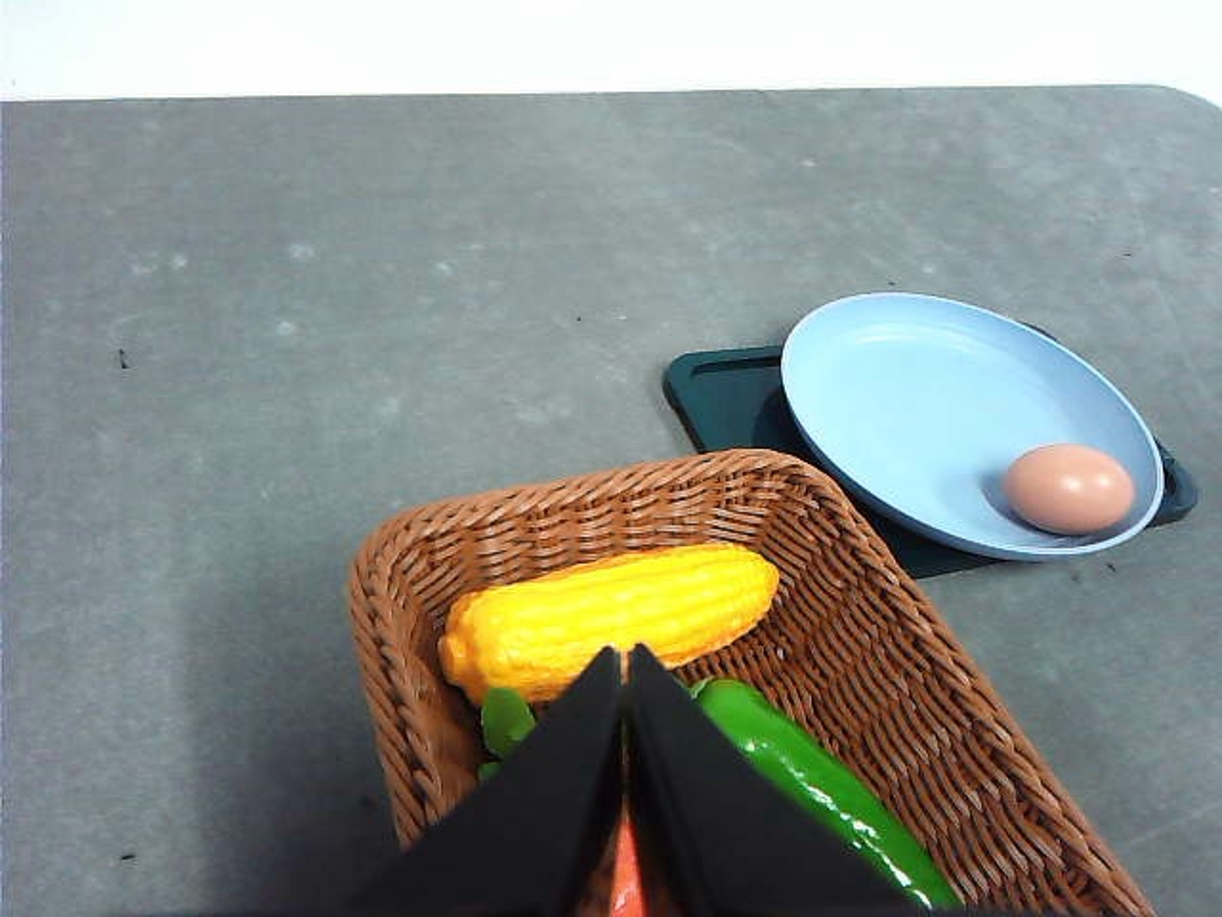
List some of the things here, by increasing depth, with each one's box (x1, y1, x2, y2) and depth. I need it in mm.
- yellow toy corn: [439, 543, 779, 705], 290 mm
- green toy pepper: [693, 680, 960, 907], 293 mm
- brown wicker basket: [349, 449, 1153, 915], 338 mm
- brown egg: [1002, 443, 1134, 535], 419 mm
- dark green tray: [664, 346, 1197, 579], 484 mm
- light blue plate: [781, 292, 1163, 560], 500 mm

